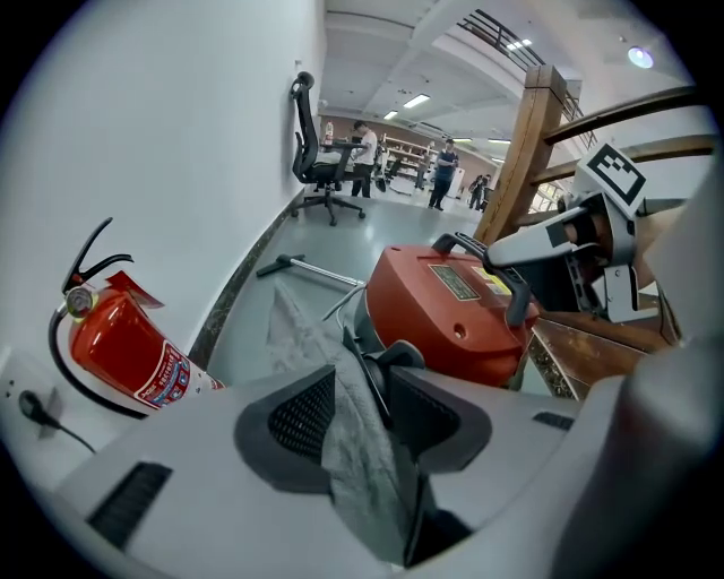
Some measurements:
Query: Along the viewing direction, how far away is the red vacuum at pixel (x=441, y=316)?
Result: 127 mm.
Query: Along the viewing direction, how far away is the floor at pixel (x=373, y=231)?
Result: 1401 mm.
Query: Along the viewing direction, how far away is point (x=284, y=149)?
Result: 1018 mm.
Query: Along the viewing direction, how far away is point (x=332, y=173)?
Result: 1139 mm.
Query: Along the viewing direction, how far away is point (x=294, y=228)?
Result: 1210 mm.
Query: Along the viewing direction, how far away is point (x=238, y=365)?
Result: 431 mm.
